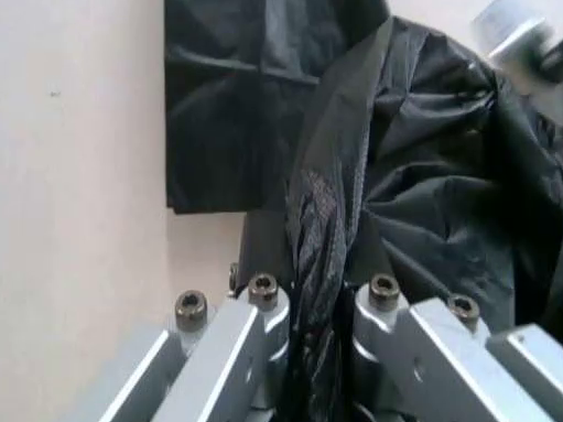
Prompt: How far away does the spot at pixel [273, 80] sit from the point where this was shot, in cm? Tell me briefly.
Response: The depth is 40.4cm.

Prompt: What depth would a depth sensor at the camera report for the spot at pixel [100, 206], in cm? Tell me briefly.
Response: Depth: 41.0cm.

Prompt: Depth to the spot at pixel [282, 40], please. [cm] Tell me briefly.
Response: 40.7cm.

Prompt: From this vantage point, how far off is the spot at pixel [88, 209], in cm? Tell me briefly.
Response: Roughly 40.6cm from the viewpoint.

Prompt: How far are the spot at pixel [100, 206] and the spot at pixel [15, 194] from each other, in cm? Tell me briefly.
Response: Estimated: 8.5cm.

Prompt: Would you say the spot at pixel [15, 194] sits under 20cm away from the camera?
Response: nope

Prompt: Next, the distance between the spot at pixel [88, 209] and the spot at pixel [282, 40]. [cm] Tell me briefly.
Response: They're about 27.0cm apart.

